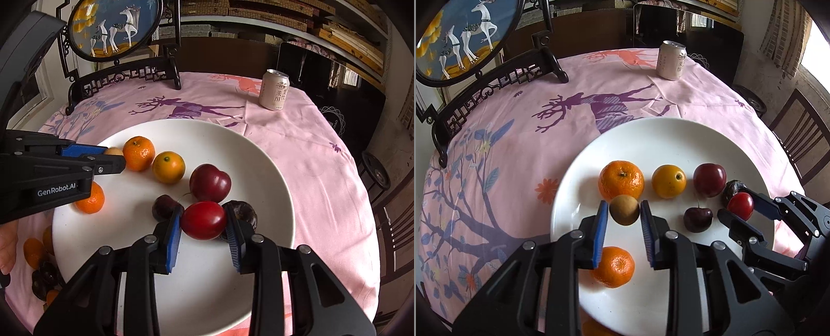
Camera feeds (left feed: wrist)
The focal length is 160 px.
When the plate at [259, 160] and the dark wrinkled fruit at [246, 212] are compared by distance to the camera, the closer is the dark wrinkled fruit.
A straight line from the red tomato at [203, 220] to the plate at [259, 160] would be 4 in long.
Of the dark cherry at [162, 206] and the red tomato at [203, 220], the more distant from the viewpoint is the dark cherry.
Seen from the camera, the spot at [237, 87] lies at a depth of 17 in.
